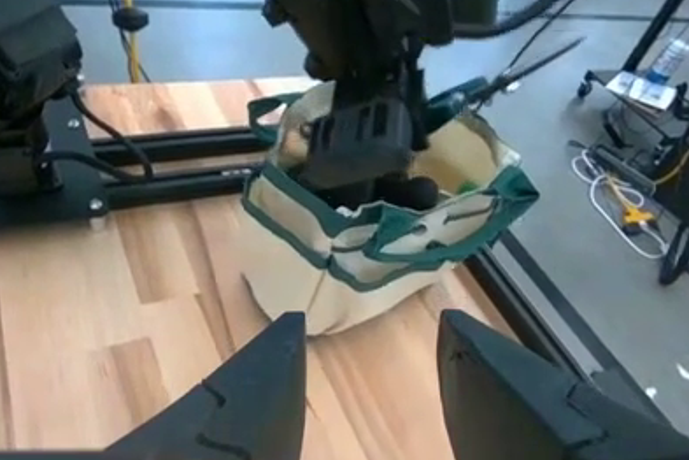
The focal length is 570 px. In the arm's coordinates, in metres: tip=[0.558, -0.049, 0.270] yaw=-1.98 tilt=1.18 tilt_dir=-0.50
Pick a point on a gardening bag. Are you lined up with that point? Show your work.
Gardening bag: pixel (370, 243)
Spot straight below the gripper: below the picture
Error right in the picture ≈ 0.048 m
Error up in the picture ≈ 0.182 m
Picture right, in the arm's axes = (cos(yaw), sin(yaw)) = (cos(-1.98), sin(-1.98)) = (-0.398, -0.917)
Picture up, in the arm's axes = (-sin(yaw), cos(yaw)) = (0.917, -0.398)
Move = error right × picture right + error up × picture up = 0.048 × (-0.398, -0.917) + 0.182 × (0.917, -0.398) = (0.148, -0.116) m
New position = tip + move = (0.558, -0.049) + (0.148, -0.116) = (0.706, -0.165) m
Distance to move = √(0.148² + (-0.116)²) = 0.188 m
Lined up (within 0.02 m)? 0.188 ≥ 0.02, so no
